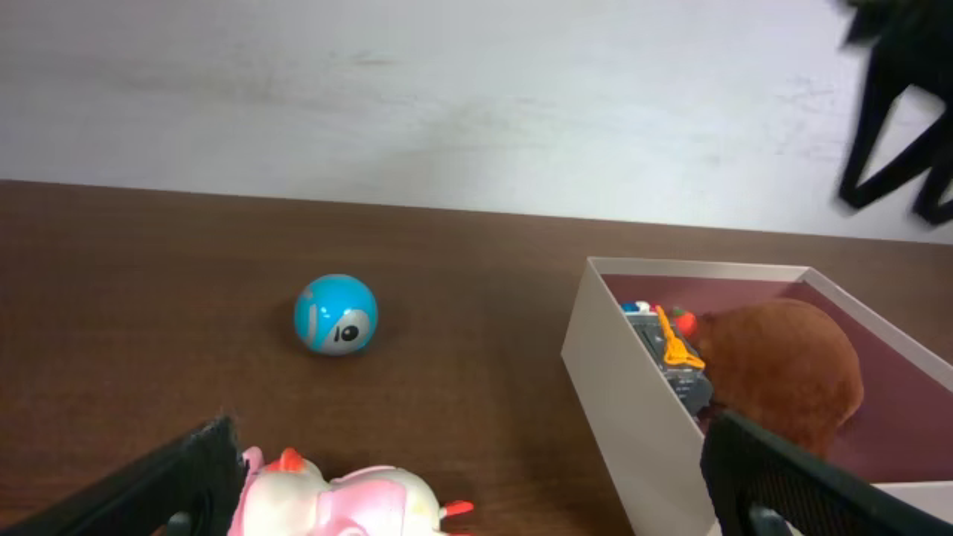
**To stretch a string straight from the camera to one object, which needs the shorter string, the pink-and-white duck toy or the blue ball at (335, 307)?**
The pink-and-white duck toy.

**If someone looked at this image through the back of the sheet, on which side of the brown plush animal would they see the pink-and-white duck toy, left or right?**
Right.

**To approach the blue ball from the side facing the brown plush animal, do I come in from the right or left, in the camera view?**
Right.

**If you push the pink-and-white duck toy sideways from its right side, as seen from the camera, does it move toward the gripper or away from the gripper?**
Away from the gripper.

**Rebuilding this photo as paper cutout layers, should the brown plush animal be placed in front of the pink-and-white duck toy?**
No.

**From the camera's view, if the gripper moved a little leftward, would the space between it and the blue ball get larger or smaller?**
Smaller.

